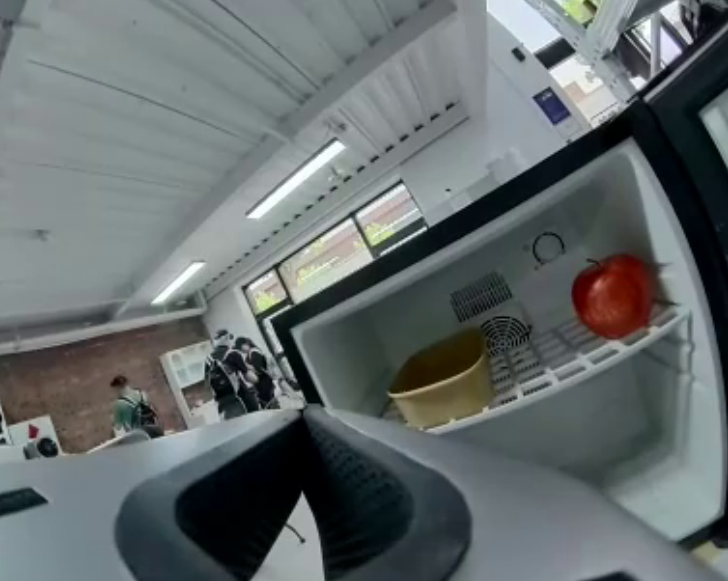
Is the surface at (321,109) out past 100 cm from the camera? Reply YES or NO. YES
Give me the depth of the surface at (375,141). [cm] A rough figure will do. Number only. 321
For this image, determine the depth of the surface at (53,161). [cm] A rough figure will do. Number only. 109
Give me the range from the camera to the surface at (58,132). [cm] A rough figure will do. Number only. 98
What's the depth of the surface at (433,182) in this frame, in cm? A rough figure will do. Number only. 346
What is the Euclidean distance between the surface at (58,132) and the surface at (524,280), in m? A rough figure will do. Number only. 2.23
